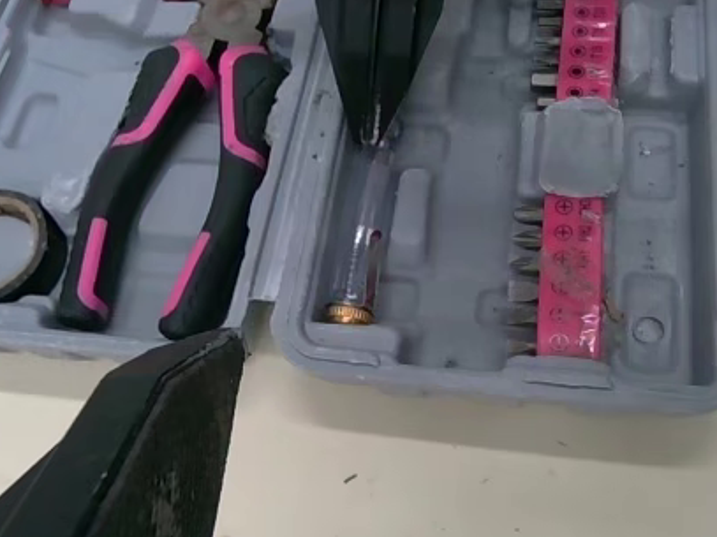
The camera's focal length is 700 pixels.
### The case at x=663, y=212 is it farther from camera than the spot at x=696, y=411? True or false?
true

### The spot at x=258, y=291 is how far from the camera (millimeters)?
190

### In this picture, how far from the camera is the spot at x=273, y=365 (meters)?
0.203

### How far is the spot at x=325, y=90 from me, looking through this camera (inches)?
8.4

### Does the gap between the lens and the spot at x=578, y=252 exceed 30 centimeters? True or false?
false

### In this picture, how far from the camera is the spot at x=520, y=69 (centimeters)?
21.6

